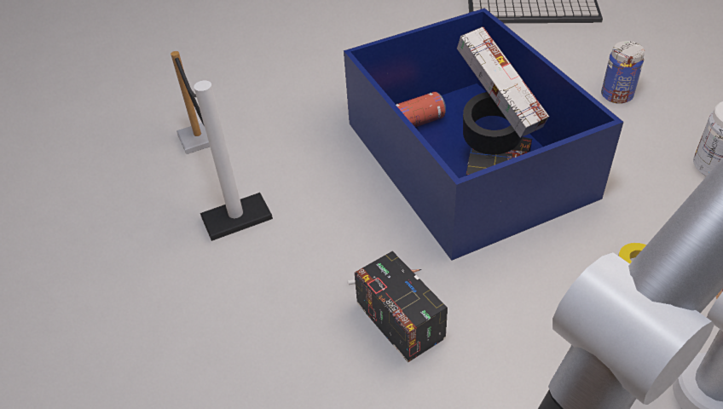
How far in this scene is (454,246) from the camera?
1.093 meters

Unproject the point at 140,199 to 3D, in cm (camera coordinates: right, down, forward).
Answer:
(-40.1, -0.9, 125.3)

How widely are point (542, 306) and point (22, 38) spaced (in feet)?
4.515

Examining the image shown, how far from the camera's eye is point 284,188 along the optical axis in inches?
49.38

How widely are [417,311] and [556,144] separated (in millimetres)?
335

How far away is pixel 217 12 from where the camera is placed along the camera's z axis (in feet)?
5.619

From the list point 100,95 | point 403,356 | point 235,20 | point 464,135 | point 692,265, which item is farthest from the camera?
point 235,20

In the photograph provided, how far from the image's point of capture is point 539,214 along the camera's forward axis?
1.140 meters

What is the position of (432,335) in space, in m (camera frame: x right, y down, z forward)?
(0.101, 0.186, 0.981)

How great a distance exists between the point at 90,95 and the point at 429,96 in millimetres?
732

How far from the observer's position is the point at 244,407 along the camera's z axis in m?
0.950

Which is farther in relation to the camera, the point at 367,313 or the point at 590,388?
the point at 367,313

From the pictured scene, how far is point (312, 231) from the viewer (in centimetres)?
117.7

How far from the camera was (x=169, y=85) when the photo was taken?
1.501 meters

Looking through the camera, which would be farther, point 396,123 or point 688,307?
point 396,123

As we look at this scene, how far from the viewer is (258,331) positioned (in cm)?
103.7

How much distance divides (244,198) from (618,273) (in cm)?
83.5

